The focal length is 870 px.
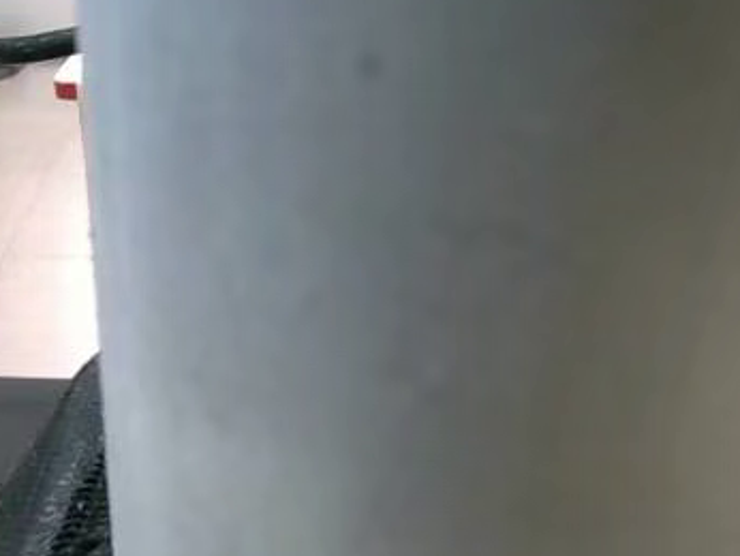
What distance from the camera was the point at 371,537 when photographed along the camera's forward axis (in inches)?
2.24

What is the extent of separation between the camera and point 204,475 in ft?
0.190

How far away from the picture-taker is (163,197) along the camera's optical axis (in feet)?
0.166

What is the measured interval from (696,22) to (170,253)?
3.1 centimetres

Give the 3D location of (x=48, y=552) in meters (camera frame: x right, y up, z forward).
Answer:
(-0.024, -0.020, 0.063)

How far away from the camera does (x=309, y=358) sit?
52mm

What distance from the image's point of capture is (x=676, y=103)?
0.045 m

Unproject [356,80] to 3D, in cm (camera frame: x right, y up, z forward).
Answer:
(-0.1, 1.0, 4.5)

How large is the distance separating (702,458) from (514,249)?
0.019m

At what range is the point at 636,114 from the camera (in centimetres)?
4.5

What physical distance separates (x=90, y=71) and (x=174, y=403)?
22 mm

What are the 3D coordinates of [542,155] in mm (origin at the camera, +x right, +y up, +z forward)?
(9, 6, 46)

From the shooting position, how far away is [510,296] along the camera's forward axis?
0.161ft

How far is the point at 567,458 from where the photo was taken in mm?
54

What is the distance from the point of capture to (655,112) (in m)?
0.045
